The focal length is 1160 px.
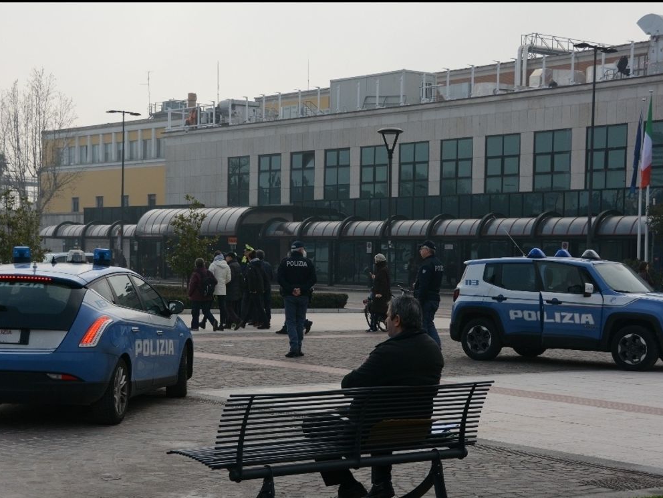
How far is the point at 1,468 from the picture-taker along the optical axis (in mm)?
8765

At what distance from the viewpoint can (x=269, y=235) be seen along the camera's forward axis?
211ft

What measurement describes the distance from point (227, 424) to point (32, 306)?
4739 millimetres

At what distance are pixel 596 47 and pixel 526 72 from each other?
24357mm

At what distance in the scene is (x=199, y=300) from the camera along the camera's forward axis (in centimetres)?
2503

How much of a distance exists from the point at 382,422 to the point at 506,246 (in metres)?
47.9

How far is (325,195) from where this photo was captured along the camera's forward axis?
68444 mm

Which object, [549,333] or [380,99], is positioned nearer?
[549,333]

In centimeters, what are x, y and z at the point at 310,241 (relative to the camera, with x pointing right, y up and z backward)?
(-115, 42, -6333)

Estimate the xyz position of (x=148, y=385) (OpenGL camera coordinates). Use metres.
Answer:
(-1.91, -1.42, -12.04)

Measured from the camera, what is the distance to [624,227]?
49348 millimetres

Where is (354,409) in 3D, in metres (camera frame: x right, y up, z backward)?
(0.14, -0.97, -6.98)

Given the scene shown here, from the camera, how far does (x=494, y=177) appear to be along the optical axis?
2340 inches

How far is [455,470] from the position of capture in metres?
9.18

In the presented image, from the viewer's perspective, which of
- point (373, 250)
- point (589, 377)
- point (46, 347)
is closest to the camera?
point (46, 347)

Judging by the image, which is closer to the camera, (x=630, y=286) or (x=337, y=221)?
(x=630, y=286)

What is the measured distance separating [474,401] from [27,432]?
4.85 metres

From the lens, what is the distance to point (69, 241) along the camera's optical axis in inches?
3102

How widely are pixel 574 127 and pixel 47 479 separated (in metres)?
50.2

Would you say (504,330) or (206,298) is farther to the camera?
(206,298)

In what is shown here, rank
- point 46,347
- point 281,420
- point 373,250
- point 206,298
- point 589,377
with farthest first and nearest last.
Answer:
point 373,250, point 206,298, point 589,377, point 46,347, point 281,420

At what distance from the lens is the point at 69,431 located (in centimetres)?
1070

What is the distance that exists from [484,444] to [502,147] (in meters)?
49.9
